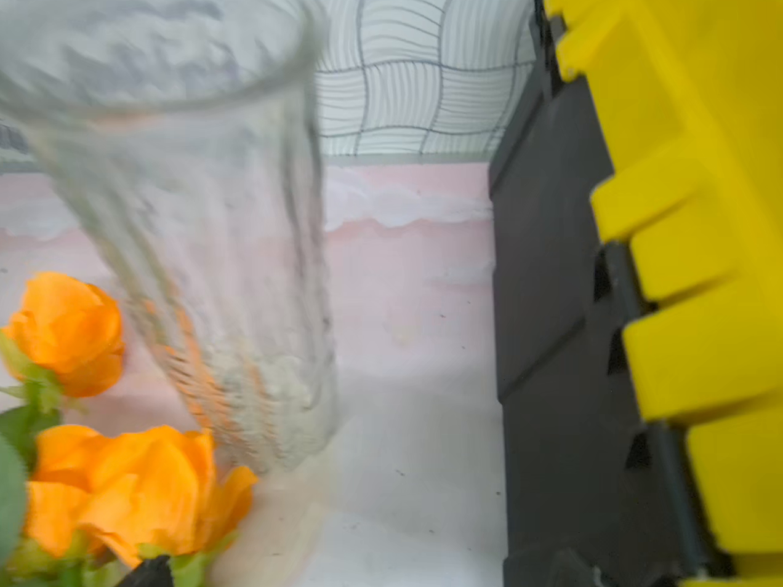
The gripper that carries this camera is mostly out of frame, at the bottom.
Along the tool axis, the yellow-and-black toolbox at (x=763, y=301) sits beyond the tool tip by 0.8 inches.
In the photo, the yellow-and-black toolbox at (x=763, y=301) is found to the right of the gripper.
